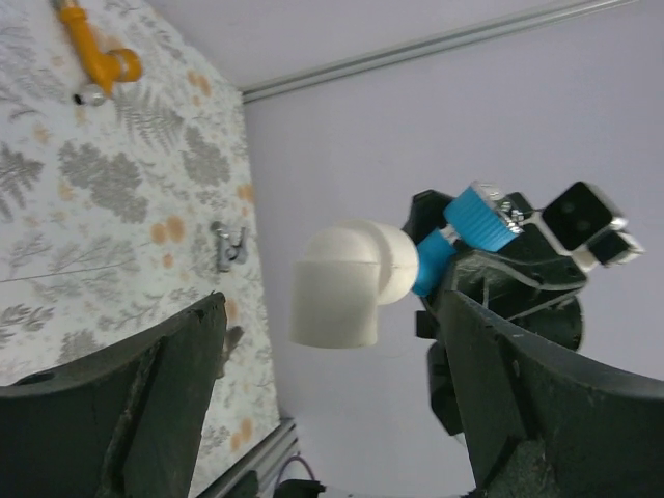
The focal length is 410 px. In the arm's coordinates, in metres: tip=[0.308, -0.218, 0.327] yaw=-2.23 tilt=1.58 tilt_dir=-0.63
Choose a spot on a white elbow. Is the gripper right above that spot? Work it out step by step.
White elbow: pixel (348, 280)
Spot straight below the gripper: (332, 303)
Offset right in the picture ~ -0.009 m, ignoring height (the point only appears right of the landing spot because of the viewpoint)
Offset up in the picture ~ 0.002 m
Picture right, in the arm's axes = (cos(yaw), sin(yaw)) = (cos(-2.23), sin(-2.23)) = (-0.612, -0.790)
Picture up, in the arm's axes = (-sin(yaw), cos(yaw)) = (0.790, -0.612)
Move = offset right * picture right + offset up * picture up = -0.009 * (-0.612, -0.790) + 0.002 * (0.790, -0.612) = (0.007, 0.006) m
Goal = tip + move = (0.308, -0.218) + (0.007, 0.006) = (0.315, -0.212) m
Distance to move = sqrt(0.007**2 + 0.006**2) = 0.009 m
Lined up (within 0.02 m)? 0.009 < 0.02, so yes
